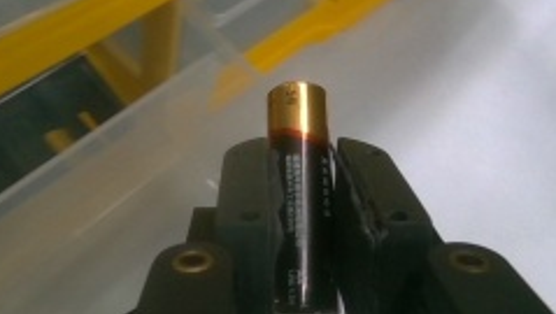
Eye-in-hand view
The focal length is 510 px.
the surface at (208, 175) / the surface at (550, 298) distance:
19 centimetres.
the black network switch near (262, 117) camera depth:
Not in view.
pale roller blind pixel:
No pale roller blind in view.
